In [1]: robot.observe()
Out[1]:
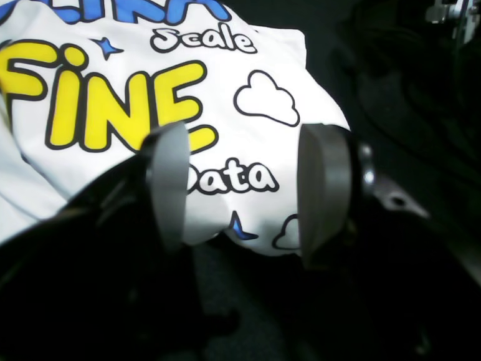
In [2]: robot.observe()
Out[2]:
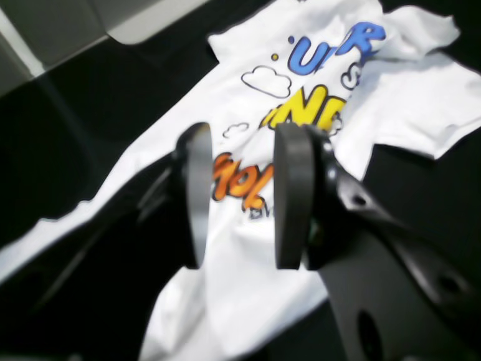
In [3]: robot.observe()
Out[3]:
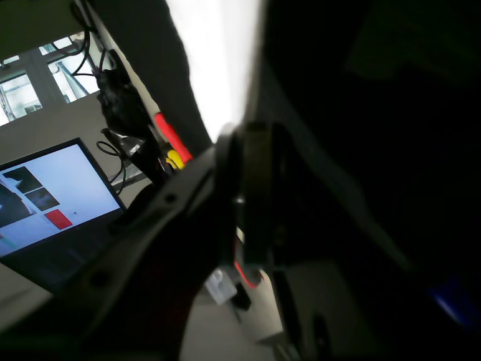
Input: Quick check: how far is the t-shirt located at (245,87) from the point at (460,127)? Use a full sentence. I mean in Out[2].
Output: The straight-line distance between the t-shirt located at (245,87) and the point at (460,127) is 24.6 cm.
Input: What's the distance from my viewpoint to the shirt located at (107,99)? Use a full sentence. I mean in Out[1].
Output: In camera coordinates, the shirt located at (107,99) has a depth of 22.5 cm.
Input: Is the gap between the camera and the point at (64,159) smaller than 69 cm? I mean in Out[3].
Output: no
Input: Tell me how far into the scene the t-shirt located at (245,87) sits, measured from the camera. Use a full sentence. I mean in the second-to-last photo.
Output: The camera sees the t-shirt located at (245,87) at a depth of 40.4 cm.
